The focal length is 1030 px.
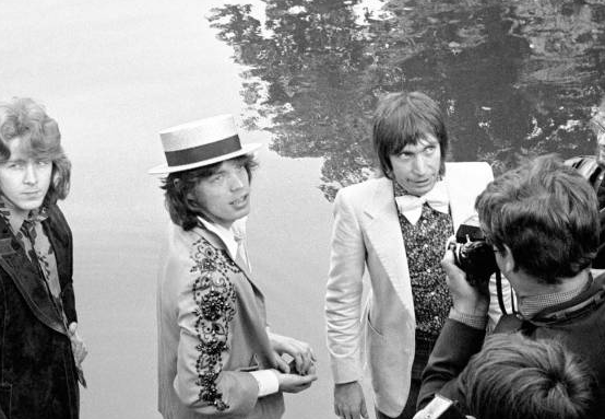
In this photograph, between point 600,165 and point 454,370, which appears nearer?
point 454,370

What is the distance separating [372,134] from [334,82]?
672 centimetres

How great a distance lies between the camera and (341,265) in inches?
156

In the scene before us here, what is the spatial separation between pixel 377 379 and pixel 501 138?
17.4ft

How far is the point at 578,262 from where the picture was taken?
8.99ft

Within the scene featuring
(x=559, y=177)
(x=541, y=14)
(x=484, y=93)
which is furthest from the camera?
(x=541, y=14)

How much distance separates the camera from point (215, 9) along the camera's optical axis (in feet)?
43.8

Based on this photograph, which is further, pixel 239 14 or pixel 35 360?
pixel 239 14

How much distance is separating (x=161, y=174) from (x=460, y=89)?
679 cm

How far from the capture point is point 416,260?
388 cm

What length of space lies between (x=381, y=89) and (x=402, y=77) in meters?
0.34

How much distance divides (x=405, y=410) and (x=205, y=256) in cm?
114

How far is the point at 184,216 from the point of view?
3.46 m

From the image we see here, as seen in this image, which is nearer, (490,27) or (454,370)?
(454,370)

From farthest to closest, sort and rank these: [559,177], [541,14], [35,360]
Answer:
[541,14] > [35,360] > [559,177]

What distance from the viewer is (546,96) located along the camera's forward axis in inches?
374

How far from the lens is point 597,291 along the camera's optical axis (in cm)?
278

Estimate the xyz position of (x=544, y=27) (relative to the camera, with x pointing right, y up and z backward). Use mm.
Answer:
(2627, 1968, -11195)

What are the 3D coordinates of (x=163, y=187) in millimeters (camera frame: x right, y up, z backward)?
(-483, 76, -3572)

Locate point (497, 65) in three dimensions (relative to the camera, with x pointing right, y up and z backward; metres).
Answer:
(1.97, 1.45, -10.40)

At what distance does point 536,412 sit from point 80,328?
491 centimetres

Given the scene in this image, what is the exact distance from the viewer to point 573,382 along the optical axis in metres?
2.33

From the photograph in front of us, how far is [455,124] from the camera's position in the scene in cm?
932
